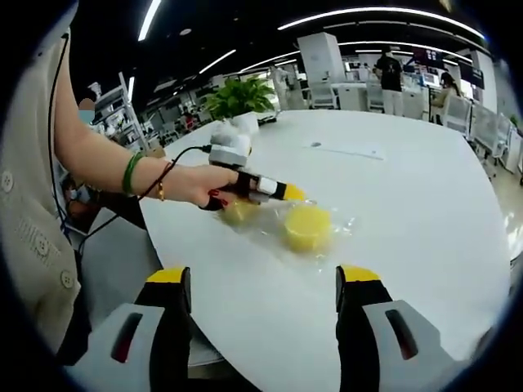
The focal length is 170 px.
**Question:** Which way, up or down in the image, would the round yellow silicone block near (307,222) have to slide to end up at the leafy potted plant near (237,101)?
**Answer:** up

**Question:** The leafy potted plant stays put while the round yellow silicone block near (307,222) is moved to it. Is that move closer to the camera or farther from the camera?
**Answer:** farther

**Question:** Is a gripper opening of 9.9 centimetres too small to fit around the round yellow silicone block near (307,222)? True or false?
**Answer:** false

